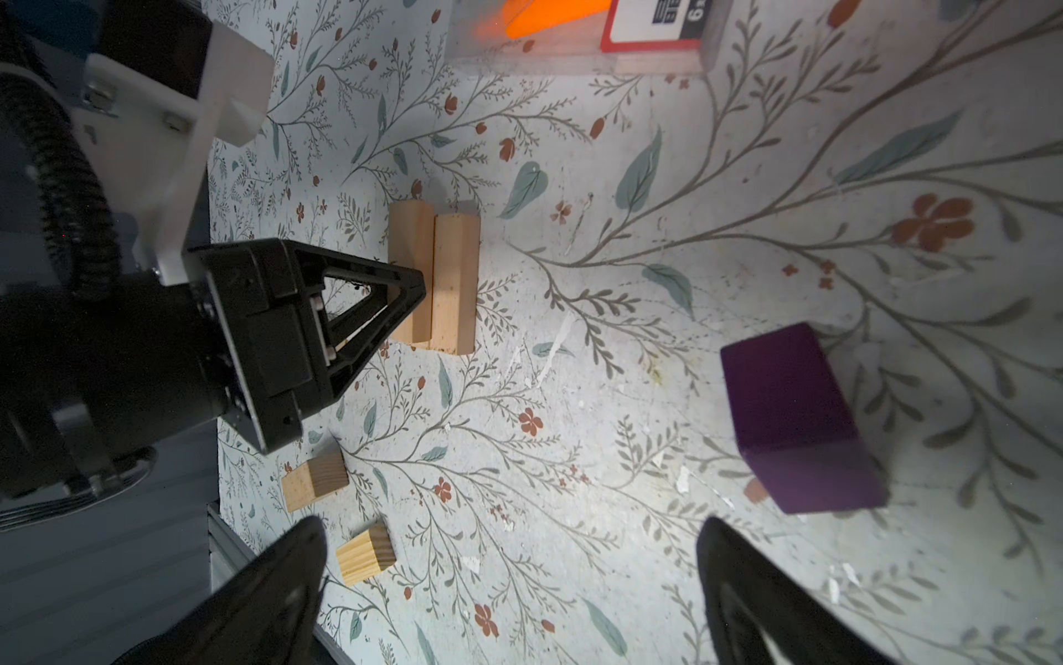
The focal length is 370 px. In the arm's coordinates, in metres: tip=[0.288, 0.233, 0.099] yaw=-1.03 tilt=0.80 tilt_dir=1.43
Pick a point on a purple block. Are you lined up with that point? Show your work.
Purple block: pixel (803, 449)
Going straight down, the gripper lands at: (635, 447)
Gap right in the picture ≈ 0.058 m
Gap up in the picture ≈ 0.017 m
Picture right, in the arm's axes = (cos(yaw), sin(yaw)) = (cos(-1.03), sin(-1.03)) = (0.515, -0.857)
Picture up, in the arm's axes = (-sin(yaw), cos(yaw)) = (0.857, 0.515)
Move = gap right · picture right + gap up · picture up = 0.058 · (0.515, -0.857) + 0.017 · (0.857, 0.515) = (0.044, -0.041) m
Goal = tip + move = (0.288, 0.233) + (0.044, -0.041) = (0.332, 0.192) m
Length of the move = √(0.044² + (-0.041)²) = 0.060 m
Lined up (within 0.02 m)? 0.060 ≥ 0.02, so no
